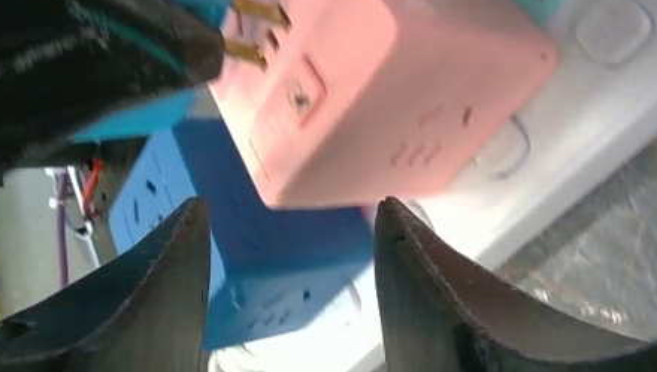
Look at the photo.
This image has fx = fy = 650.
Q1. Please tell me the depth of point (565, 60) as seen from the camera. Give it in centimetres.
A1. I'd say 16.1 centimetres.

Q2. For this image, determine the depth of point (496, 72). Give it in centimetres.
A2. Its depth is about 15.1 centimetres.

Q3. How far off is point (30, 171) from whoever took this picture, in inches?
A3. Estimated at 21.9 inches.

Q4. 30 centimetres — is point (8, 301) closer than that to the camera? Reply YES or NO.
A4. NO

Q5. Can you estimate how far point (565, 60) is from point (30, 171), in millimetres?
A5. Looks like 510 millimetres.

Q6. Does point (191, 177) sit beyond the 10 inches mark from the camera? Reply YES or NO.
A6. NO

